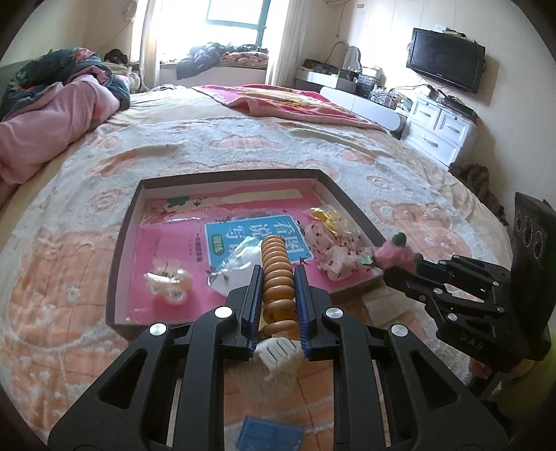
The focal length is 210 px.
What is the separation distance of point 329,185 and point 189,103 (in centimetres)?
85.6

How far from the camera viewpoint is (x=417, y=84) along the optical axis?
4.593 feet

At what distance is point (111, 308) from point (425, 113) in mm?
1947

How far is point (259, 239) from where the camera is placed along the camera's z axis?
239 millimetres

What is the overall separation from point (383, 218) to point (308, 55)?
3094 mm

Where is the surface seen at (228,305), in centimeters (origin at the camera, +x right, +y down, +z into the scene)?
(-2.1, 3.7, 8.7)

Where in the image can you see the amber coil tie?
(276,267)

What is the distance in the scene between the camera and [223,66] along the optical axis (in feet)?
6.928

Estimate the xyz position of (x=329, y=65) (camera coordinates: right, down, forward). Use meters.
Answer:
(0.745, -2.214, 2.389)

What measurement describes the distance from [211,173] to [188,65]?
259.2 centimetres

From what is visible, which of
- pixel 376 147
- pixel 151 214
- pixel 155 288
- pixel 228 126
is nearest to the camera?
pixel 155 288

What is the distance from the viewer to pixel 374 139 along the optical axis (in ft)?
2.598

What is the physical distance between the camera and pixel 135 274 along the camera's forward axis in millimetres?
194

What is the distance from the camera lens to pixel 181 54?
6.257 feet

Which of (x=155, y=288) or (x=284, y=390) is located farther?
(x=155, y=288)

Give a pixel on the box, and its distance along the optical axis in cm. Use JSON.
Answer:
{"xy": [125, 239], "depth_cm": 19.8}

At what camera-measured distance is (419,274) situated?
14.9cm

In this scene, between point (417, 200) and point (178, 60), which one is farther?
point (178, 60)

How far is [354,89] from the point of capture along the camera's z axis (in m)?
2.025
